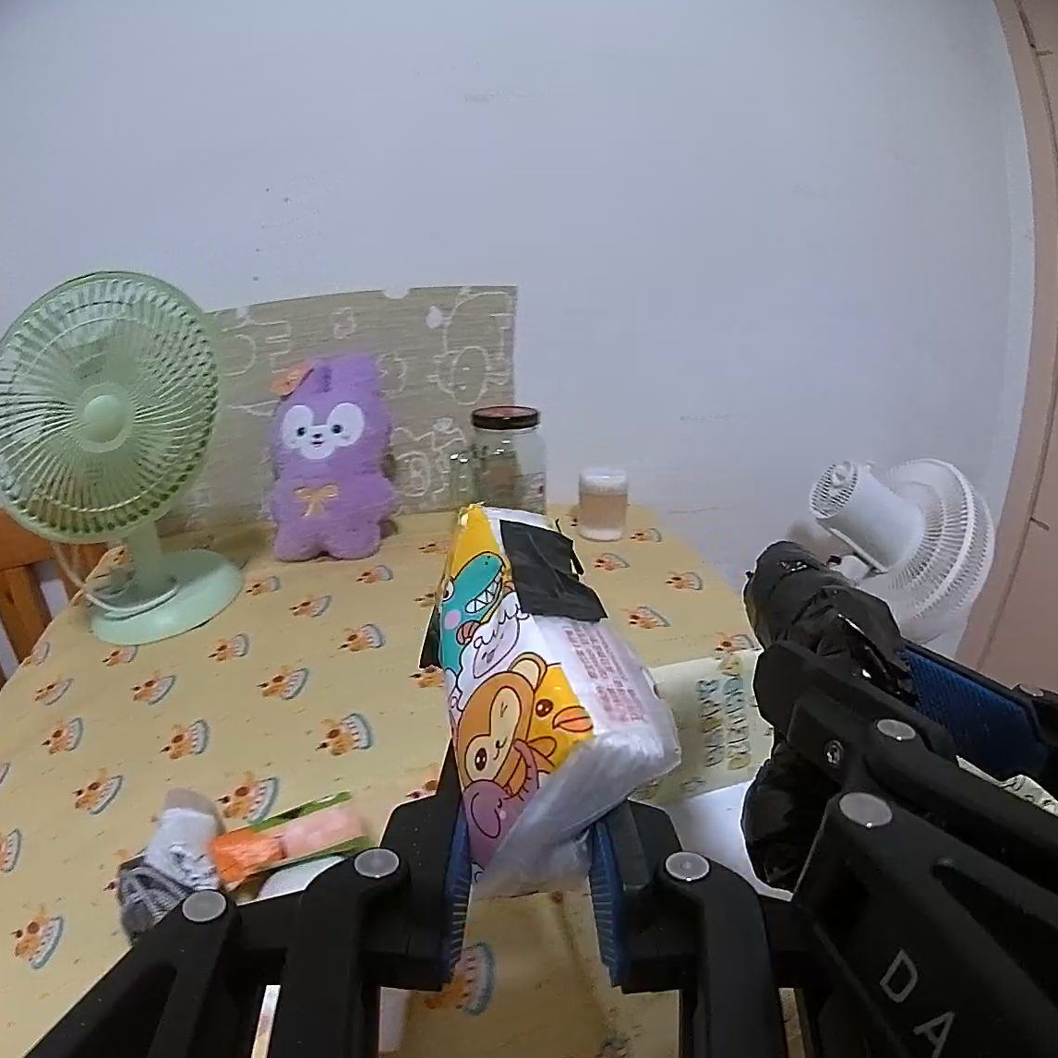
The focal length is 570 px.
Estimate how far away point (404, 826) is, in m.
0.09
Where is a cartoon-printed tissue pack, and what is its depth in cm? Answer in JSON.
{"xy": [561, 723], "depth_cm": 8.0}
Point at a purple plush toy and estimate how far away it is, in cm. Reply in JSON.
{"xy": [330, 498], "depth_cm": 54.5}
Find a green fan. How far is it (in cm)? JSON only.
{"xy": [94, 414], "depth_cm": 30.2}
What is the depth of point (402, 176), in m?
0.49
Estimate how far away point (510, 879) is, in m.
0.09
